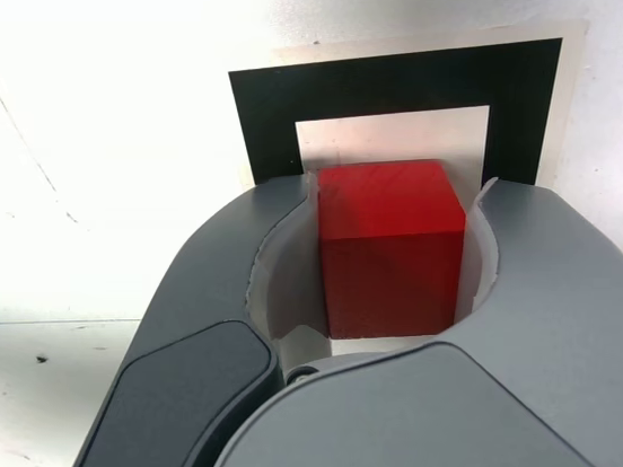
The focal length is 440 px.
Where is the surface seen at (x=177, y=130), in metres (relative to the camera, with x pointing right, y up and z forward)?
(-0.045, 0.035, 0.148)

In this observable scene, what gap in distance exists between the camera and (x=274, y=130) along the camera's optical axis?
14.5 centimetres

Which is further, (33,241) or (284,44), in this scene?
(33,241)

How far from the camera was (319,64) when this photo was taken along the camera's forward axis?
130mm

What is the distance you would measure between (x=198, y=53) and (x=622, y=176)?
144mm

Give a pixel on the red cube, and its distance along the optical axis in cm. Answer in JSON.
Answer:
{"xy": [393, 247], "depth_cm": 11.5}

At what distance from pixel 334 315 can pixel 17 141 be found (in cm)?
12.7

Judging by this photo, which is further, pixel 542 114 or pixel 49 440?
pixel 49 440

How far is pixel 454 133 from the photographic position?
0.460 feet

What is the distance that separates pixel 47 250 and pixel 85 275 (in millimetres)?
18

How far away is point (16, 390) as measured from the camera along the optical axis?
0.852ft

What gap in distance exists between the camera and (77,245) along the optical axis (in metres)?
0.184

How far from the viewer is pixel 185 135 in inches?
5.86

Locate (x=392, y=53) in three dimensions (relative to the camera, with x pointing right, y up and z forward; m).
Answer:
(0.024, 0.053, 0.127)

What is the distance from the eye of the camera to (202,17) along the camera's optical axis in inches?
4.92

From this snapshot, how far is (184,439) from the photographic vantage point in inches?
2.47

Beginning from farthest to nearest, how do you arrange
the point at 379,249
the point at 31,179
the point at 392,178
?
the point at 31,179, the point at 392,178, the point at 379,249

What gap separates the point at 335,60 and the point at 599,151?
91 mm
